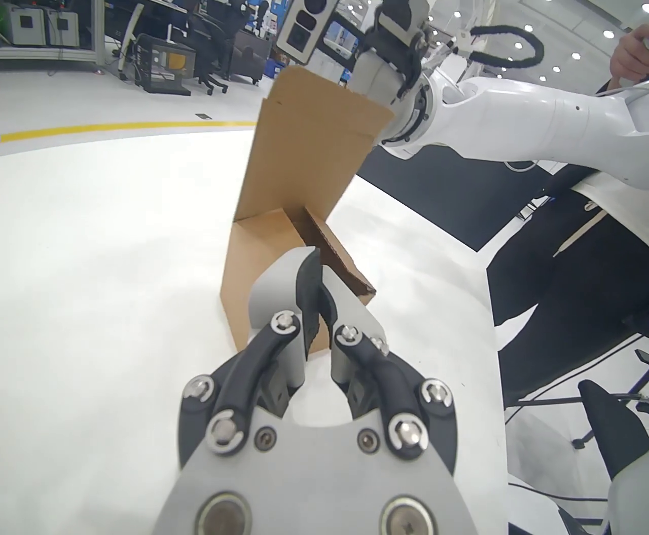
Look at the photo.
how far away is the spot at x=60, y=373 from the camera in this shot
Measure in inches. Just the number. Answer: 5.5
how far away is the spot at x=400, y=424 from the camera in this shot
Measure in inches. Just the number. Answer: 2.4
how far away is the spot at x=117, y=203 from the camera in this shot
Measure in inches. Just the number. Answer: 9.9
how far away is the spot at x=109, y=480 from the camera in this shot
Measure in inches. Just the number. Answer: 4.6
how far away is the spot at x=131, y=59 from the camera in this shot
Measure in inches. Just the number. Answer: 80.5
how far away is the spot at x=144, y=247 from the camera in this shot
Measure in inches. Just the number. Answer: 9.0
